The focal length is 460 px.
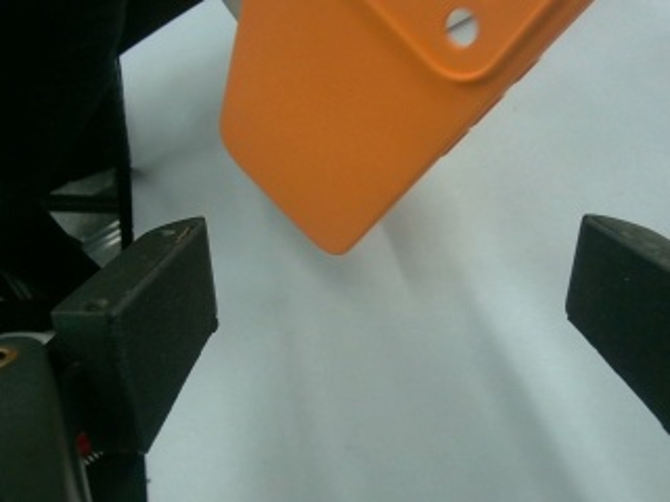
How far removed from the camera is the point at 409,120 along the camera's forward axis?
11.6 centimetres

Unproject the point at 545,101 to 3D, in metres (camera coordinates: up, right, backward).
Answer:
(0.079, 0.111, -0.233)

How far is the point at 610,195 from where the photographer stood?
0.196 metres

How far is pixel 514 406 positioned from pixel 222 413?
13.6cm

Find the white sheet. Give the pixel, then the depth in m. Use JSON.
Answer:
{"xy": [419, 417], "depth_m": 0.186}

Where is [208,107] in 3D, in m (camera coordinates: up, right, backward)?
(0.111, -0.098, -0.358)

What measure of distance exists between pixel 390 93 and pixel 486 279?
4.54 inches

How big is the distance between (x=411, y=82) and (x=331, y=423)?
14.9 centimetres

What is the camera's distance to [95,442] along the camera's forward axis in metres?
0.070

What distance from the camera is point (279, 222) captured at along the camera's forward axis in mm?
271

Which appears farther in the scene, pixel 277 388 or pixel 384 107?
pixel 277 388

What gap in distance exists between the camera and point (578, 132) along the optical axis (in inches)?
8.53

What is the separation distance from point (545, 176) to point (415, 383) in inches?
4.57

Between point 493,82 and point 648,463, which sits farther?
point 648,463

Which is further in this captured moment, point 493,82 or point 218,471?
point 218,471

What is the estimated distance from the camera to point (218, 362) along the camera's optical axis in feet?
0.791

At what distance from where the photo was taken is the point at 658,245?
0.224ft

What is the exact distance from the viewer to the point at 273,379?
22.3cm
